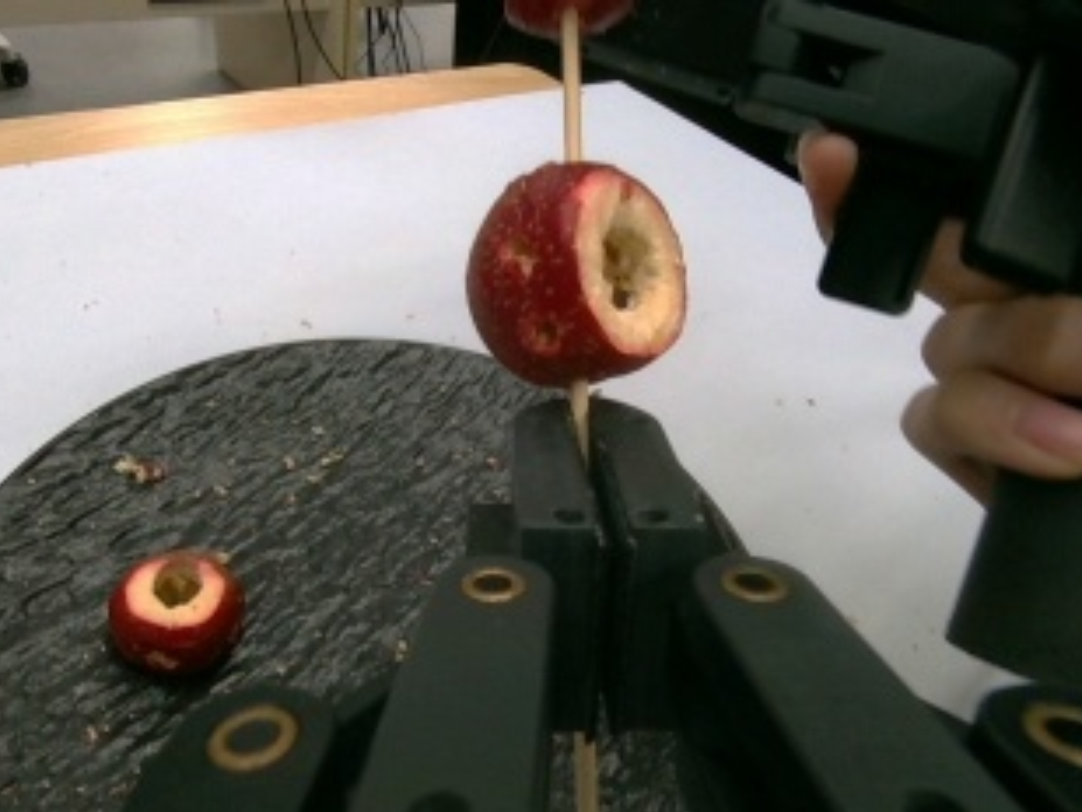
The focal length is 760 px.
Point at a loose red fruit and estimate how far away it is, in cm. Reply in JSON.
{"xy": [176, 614], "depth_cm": 17.1}
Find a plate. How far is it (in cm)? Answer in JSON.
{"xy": [22, 526], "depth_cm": 18.9}
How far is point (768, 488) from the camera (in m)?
0.277
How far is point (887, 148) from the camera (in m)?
0.135
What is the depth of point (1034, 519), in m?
0.124
